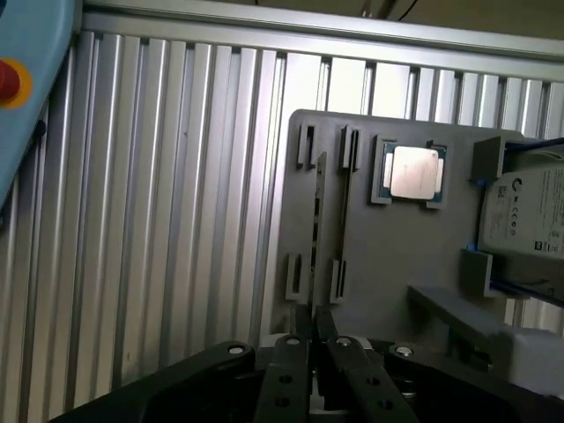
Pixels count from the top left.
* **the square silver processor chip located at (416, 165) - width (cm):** 3.8
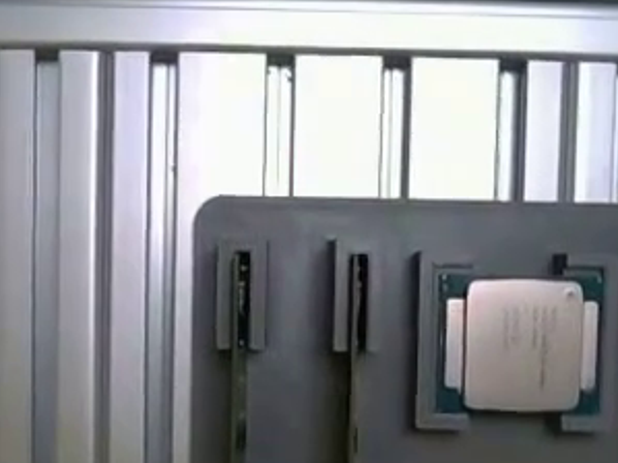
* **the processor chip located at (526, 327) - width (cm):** 4.2
